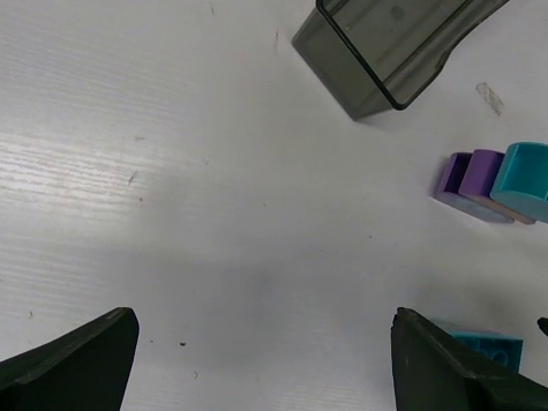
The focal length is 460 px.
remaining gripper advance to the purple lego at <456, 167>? Roughly 7.1 in.
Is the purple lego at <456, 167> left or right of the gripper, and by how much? About 5.5 in right, I think.
